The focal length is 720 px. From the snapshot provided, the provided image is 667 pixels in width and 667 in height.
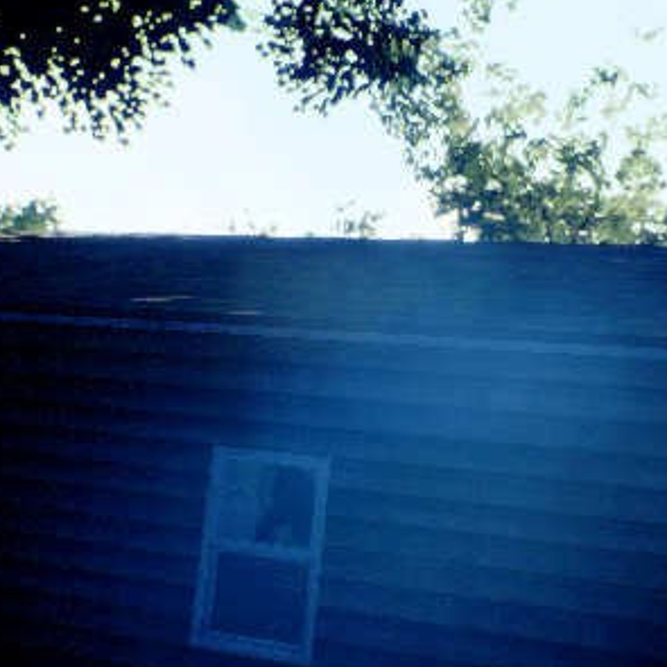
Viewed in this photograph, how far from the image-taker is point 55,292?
5869mm

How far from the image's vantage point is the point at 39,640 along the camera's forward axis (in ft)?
21.1

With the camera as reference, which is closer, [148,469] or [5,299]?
[5,299]

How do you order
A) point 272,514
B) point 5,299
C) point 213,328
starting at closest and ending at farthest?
point 213,328, point 5,299, point 272,514

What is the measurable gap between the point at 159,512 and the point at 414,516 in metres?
2.20

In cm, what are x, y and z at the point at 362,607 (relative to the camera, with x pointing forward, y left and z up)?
(559, -24, -212)

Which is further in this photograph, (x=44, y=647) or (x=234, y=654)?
(x=44, y=647)

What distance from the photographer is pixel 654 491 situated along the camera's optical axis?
5028 mm

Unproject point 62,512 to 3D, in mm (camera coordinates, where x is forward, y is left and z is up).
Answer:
(6559, 2341, -1560)

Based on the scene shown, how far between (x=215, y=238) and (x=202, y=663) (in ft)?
24.2

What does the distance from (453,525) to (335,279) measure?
244cm

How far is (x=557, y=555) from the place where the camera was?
518 cm

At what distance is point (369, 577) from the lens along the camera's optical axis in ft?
18.4

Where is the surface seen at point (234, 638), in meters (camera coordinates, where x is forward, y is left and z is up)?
(5.92, 0.78, -2.46)

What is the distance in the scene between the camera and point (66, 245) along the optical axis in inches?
416

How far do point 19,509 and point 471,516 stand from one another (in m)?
4.03

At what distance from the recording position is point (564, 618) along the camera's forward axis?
510 centimetres

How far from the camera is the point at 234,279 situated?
21.8ft

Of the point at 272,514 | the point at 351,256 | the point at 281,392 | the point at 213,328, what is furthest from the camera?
the point at 272,514

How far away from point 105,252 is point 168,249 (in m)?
0.78

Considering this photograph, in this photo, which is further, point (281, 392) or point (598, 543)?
point (281, 392)

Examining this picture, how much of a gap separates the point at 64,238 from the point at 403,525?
8.51 metres

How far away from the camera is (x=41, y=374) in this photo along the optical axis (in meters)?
6.84
